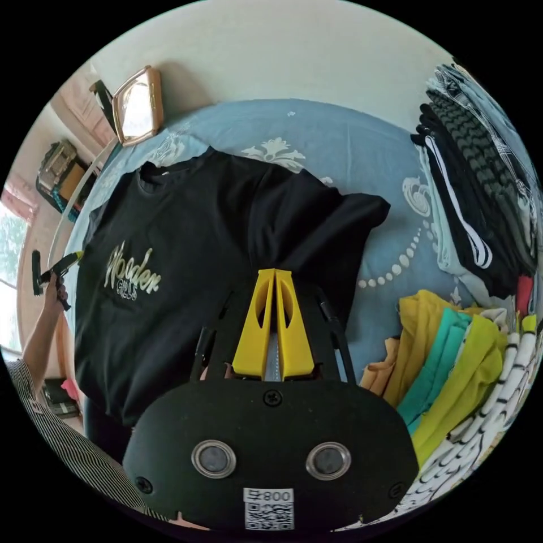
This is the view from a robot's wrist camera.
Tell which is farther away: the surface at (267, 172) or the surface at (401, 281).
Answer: The surface at (267, 172).
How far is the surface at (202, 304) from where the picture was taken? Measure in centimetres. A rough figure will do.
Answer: 24 cm.
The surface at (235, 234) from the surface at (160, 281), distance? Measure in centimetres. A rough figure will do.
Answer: 18 cm.
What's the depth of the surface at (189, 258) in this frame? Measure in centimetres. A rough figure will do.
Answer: 26 cm.
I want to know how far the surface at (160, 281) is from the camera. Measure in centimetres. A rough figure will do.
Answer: 26 cm.
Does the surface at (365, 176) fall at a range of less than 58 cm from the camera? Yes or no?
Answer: Yes.
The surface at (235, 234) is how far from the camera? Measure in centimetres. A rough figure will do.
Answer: 26 cm.
